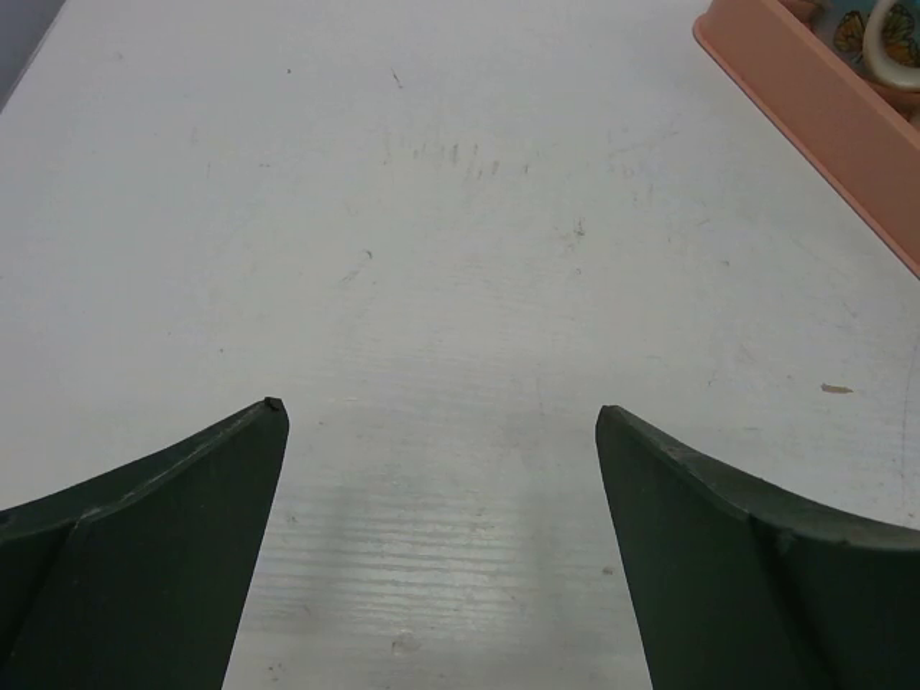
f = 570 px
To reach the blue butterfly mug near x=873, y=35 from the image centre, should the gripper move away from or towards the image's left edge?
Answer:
Away from.
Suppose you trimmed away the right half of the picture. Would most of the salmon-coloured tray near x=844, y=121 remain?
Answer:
No.
